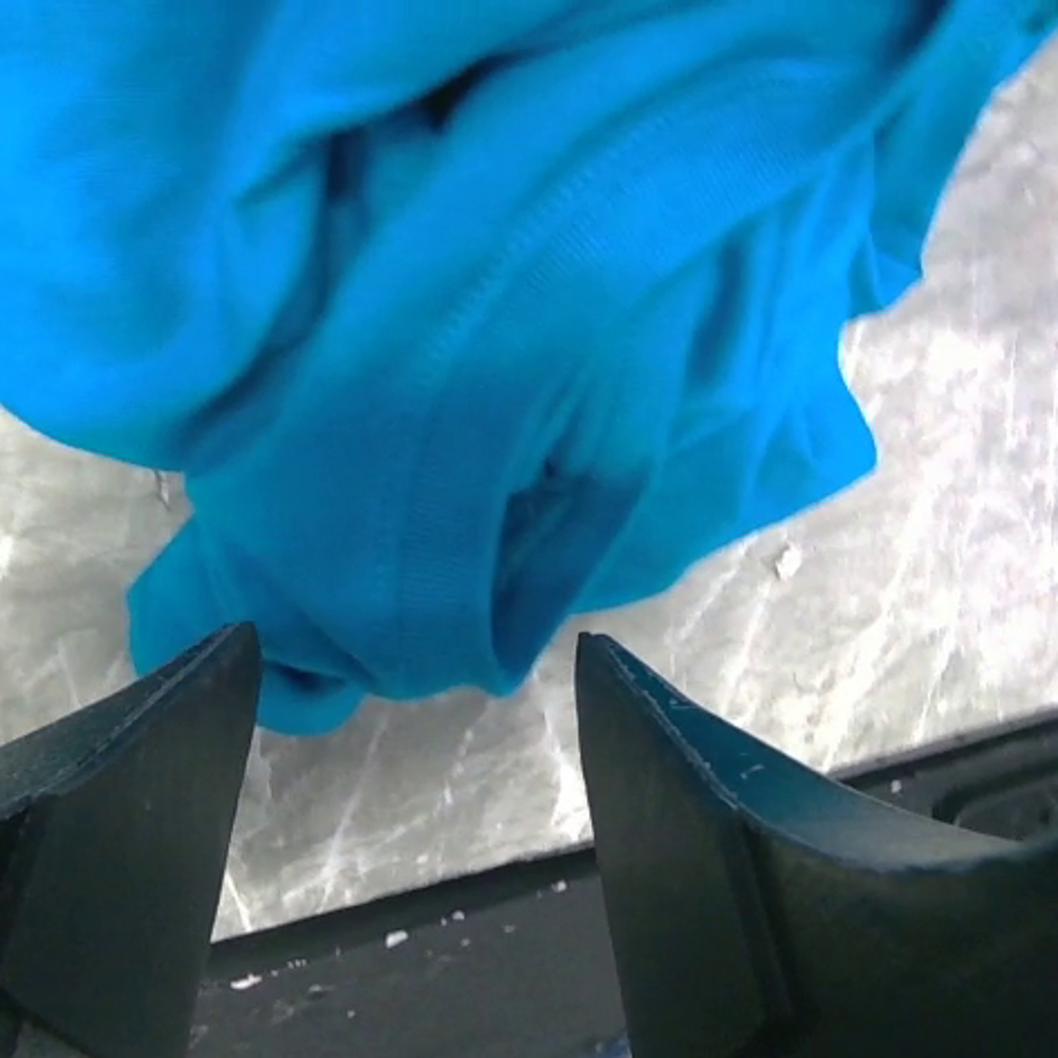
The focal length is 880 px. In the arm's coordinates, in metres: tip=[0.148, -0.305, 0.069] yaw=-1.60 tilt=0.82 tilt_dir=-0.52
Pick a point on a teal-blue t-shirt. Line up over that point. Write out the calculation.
Teal-blue t-shirt: pixel (469, 292)
Going straight down, the gripper lands at: (384, 627)
Error right in the picture ≈ 0.010 m
Error up in the picture ≈ 0.059 m
Picture right, in the arm's axes = (cos(yaw), sin(yaw)) = (cos(-1.60), sin(-1.60)) = (-0.029, -1.000)
Picture up, in the arm's axes = (-sin(yaw), cos(yaw)) = (1.000, -0.029)
Move = error right × picture right + error up × picture up = 0.010 × (-0.029, -1.000) + 0.059 × (1.000, -0.029) = (0.059, -0.012) m
Goal = tip + move = (0.148, -0.305) + (0.059, -0.012) = (0.207, -0.317) m
Distance to move = √(0.059² + (-0.012)²) = 0.060 m
Lined up before moving (within 0.02 m)? 0.060 ≥ 0.02, so no
